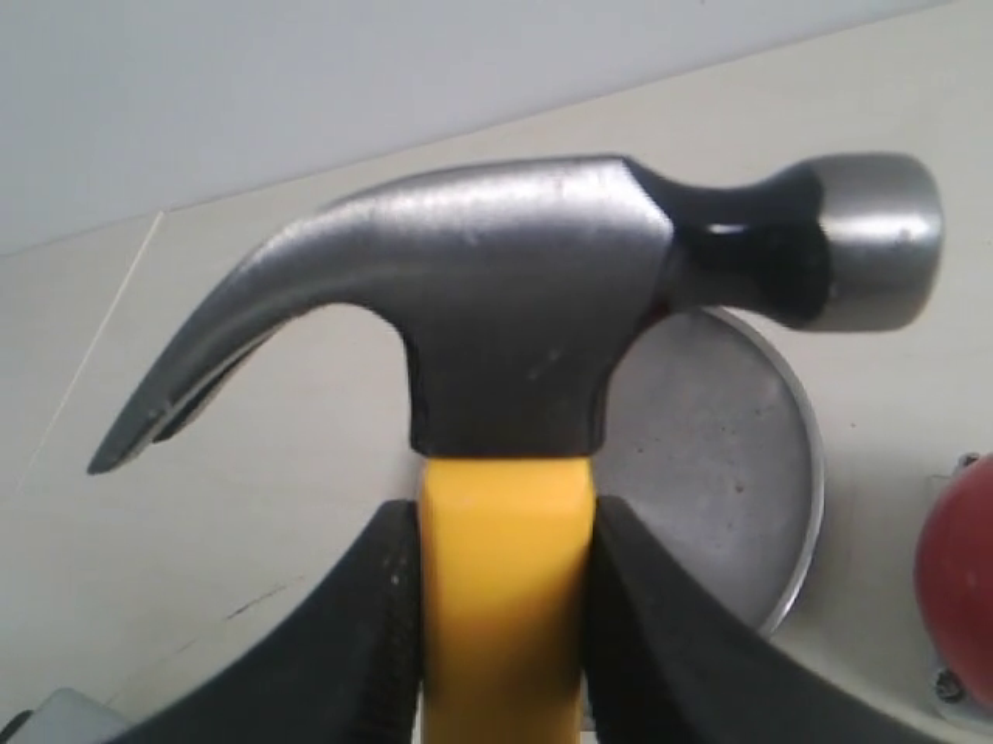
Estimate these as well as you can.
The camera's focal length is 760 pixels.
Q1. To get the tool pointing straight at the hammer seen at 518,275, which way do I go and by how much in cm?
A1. 0.1 right, then 5.1 up

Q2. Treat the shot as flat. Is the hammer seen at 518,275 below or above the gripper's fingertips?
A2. above

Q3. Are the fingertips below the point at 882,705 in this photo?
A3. no

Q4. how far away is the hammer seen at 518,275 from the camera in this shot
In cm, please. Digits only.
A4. 8.4

